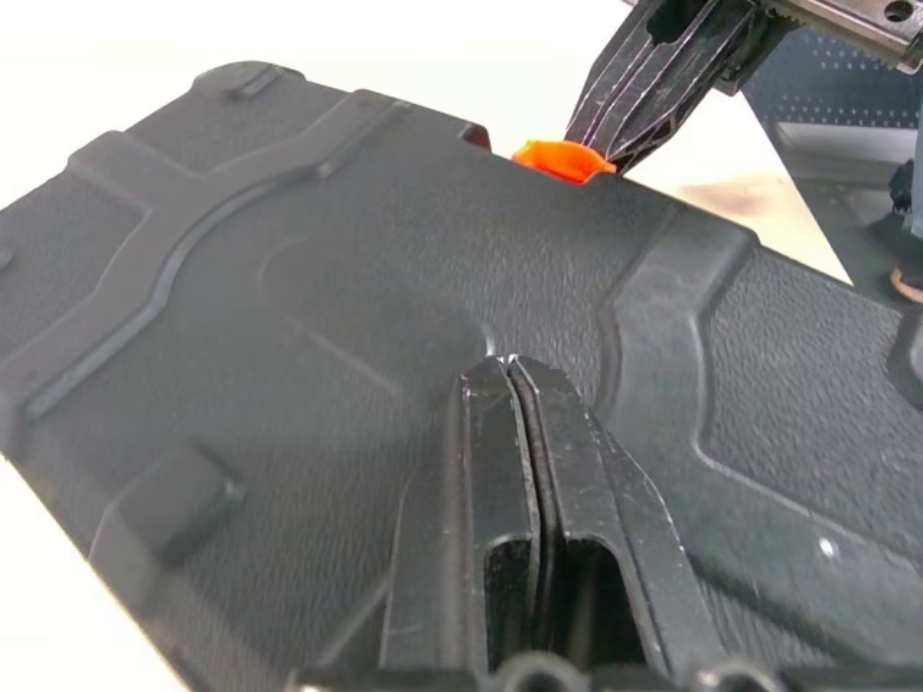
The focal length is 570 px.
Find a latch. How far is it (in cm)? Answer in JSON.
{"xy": [563, 156], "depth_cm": 15.7}
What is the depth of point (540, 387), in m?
0.12
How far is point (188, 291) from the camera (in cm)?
14.0
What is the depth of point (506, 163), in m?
0.16
